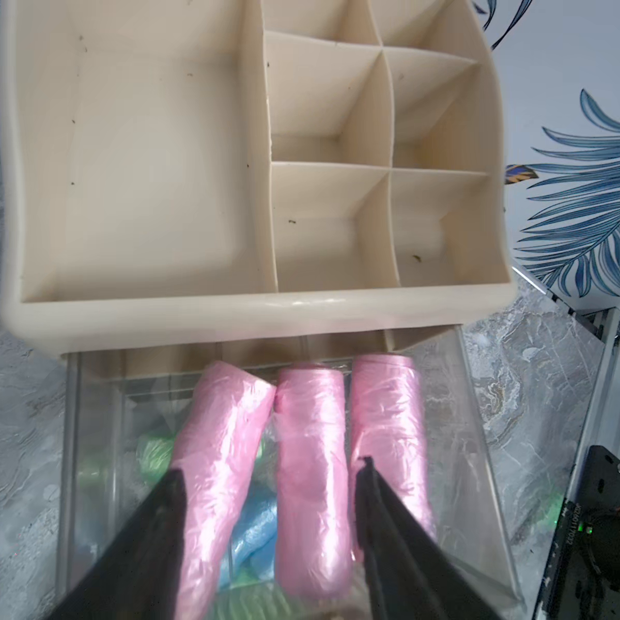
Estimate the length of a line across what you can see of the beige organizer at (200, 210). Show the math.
True size ≈ 19.9 cm
Edge pixels: (5, 183), (502, 183)
Apparent size = 502 - 5 = 497 px
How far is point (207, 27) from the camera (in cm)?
18.0
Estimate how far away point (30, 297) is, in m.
0.114
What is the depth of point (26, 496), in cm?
29.3
